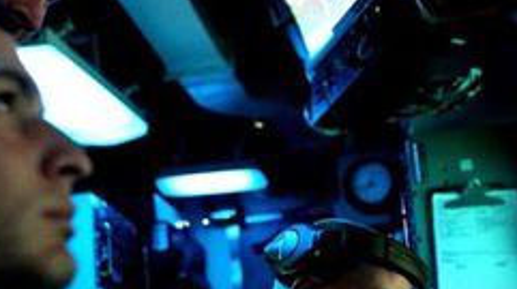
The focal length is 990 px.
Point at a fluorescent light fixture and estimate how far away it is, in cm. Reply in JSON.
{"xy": [80, 97], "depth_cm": 209.4}
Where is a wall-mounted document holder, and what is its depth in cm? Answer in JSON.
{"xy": [479, 245], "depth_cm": 224.8}
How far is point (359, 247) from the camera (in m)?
1.306
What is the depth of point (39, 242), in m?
0.631
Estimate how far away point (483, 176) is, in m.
2.299
